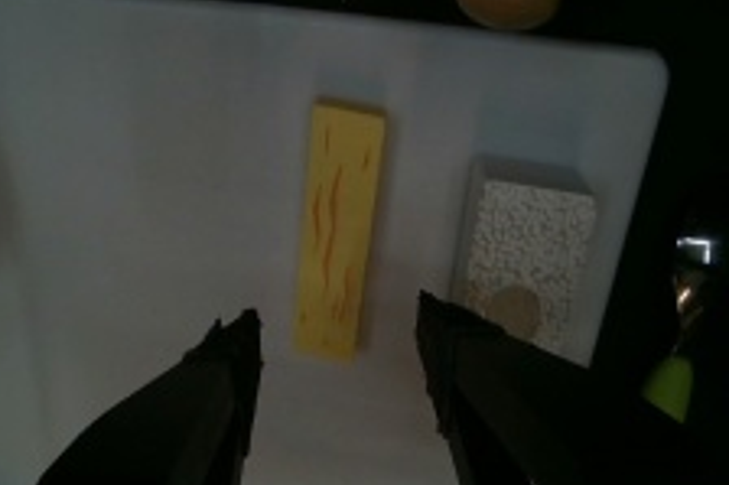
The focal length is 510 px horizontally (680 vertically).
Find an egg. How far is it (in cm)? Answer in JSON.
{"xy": [343, 229], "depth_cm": 19.3}
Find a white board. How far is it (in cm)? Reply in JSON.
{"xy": [125, 144], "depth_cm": 20.7}
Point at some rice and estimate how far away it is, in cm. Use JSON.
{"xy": [525, 235], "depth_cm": 17.0}
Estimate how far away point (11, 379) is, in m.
0.259
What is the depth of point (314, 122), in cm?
18.2
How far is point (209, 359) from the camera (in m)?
0.111
